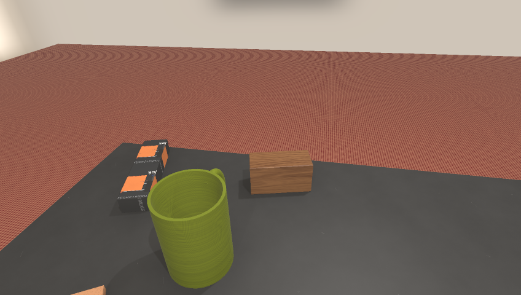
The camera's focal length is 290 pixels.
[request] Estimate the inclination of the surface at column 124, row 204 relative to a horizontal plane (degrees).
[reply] 90
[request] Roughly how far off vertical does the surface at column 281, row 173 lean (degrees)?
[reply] 0
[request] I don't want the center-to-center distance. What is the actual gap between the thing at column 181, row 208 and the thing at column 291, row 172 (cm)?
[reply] 4.5
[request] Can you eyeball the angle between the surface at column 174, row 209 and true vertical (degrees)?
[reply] 0
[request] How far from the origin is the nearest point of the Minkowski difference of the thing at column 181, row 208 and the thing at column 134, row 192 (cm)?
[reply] 7.3
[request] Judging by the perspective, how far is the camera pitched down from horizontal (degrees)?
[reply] 33
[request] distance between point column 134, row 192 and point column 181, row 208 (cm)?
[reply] 10.1
